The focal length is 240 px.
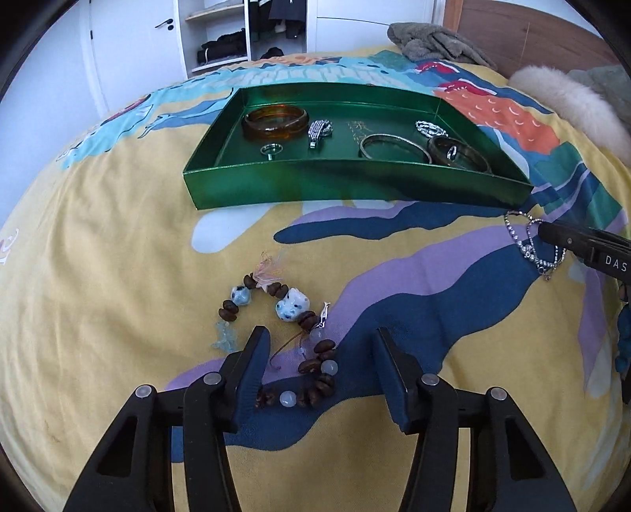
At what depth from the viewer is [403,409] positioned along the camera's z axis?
65 mm

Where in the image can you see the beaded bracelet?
(283, 334)

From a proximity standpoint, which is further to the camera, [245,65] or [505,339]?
[245,65]

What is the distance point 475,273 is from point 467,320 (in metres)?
0.036

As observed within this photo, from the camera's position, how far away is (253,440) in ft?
0.283

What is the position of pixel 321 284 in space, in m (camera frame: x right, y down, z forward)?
(0.000, 0.009, 0.127)

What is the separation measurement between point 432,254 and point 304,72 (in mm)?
482

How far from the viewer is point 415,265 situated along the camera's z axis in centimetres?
14.1

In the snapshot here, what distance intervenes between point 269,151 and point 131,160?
0.193 m

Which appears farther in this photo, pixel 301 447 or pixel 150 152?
pixel 150 152

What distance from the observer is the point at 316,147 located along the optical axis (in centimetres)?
20.8

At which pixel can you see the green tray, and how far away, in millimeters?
(335,188), 161 millimeters

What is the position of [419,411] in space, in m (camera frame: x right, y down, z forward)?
(0.032, 0.046, 0.064)

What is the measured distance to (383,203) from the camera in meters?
0.169

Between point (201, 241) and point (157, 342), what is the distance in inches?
2.75

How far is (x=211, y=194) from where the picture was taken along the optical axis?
0.151 metres

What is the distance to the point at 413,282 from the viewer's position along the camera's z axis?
5.26 inches

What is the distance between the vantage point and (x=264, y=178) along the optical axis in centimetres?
14.8

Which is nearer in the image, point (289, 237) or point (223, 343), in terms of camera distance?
point (223, 343)
